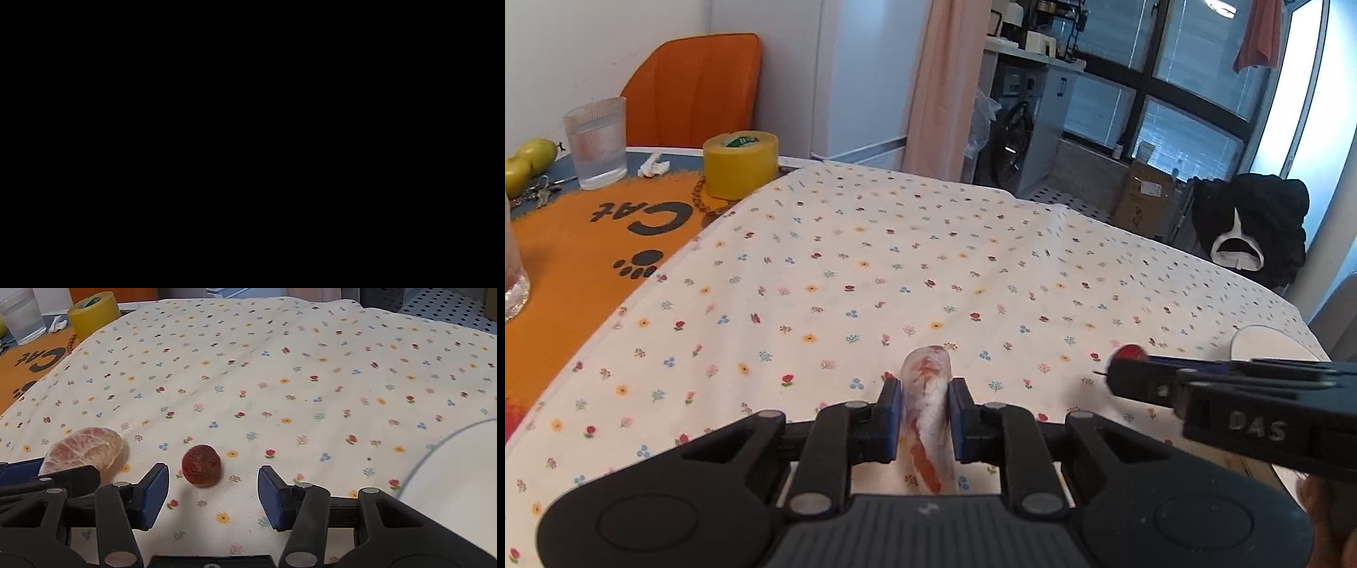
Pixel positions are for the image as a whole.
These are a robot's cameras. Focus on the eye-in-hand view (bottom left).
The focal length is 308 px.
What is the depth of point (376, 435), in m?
0.19
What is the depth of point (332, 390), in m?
0.24
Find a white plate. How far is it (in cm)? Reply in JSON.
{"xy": [458, 480], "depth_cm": 12.2}
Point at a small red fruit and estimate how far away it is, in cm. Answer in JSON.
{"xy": [202, 465], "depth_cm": 18.6}
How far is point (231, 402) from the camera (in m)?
0.25
